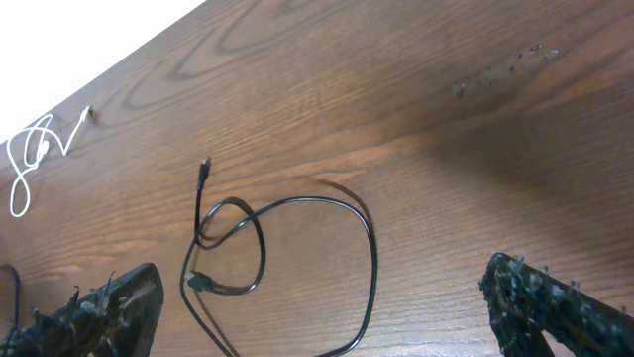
I need to know: is the spot at pixel column 230, row 109 over 8 inches from the camera? yep
Ranking the spot at pixel column 153, row 25 and the spot at pixel column 227, row 340 by distance from the camera, which comes out farther? Of the pair the spot at pixel column 153, row 25 and the spot at pixel column 227, row 340, the one farther out is the spot at pixel column 153, row 25.
How far from the spot at pixel column 279, row 28 is the spot at pixel column 153, row 25? Going straight from the spot at pixel column 153, row 25 to the spot at pixel column 279, row 28 covers 9.7 inches.
how far away is the spot at pixel column 307, row 314 from the camera in this shot The distance between the lens and the spot at pixel column 307, row 314 is 11.8 inches.
Tell me the distance between the camera and the spot at pixel column 420, row 190. The photo places the spot at pixel column 420, row 190 at a depth of 11.1 inches.
What's the length of the vector from the spot at pixel column 420, row 190 to the spot at pixel column 227, row 340? The spot at pixel column 227, row 340 lies at a distance from the spot at pixel column 420, row 190 of about 9.7 inches.
which is nearer, the spot at pixel column 50, row 179 or the spot at pixel column 279, row 28 Depth-wise, of the spot at pixel column 50, row 179 and the spot at pixel column 279, row 28, the nearer is the spot at pixel column 279, row 28.
How long would a straight line from the spot at pixel column 50, row 179 to the spot at pixel column 307, row 314 be? The spot at pixel column 50, row 179 and the spot at pixel column 307, row 314 sit about 22.0 inches from each other.
